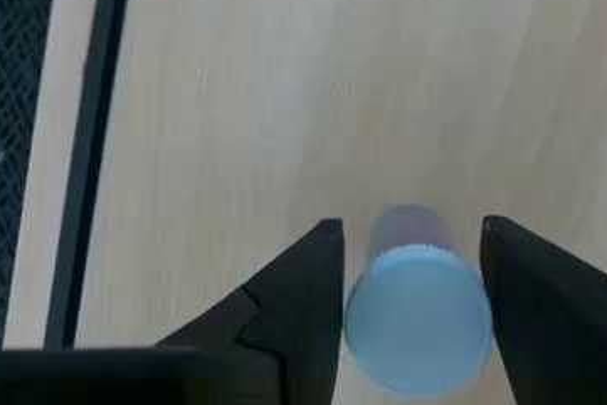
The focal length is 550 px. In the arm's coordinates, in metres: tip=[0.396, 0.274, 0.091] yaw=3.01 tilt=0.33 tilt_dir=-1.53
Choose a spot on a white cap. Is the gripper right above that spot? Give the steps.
White cap: at (417, 313)
Spot straight below the gripper: (412, 243)
Gap right in the image ≈ 0.001 m
Gap up in the image ≈ -0.008 m
Image right, in the arm's axes = (cos(yaw), sin(yaw)) = (cos(3.01), sin(3.01)) = (-0.991, 0.131)
Image up, in the arm's axes = (-sin(yaw), cos(yaw)) = (-0.131, -0.991)
Move = gap right × image right + gap up × image up = 0.001 × (-0.991, 0.131) + (-0.008) × (-0.131, -0.991) = (0.000, 0.008) m
Goal = tip + move = (0.396, 0.274) + (0.000, 0.008) = (0.396, 0.282) m
Distance to move = √(0.000² + 0.008²) = 0.008 m
Lined up (within 0.02 m)? 0.008 < 0.02, so yes
